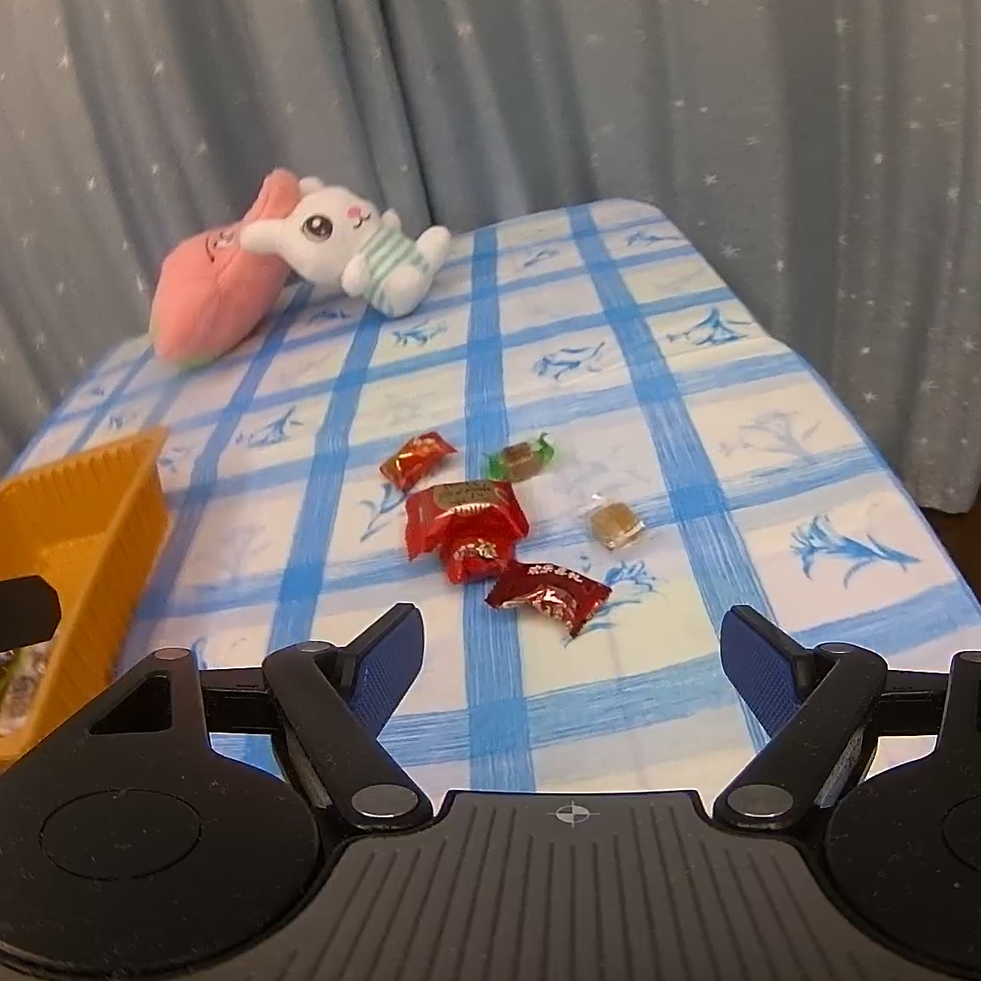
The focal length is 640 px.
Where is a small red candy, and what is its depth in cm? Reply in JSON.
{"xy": [556, 590], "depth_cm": 30.1}
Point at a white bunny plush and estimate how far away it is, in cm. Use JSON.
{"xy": [332, 239], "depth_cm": 53.8}
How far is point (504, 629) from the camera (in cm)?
30.4
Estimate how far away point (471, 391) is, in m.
0.470
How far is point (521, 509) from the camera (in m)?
0.346
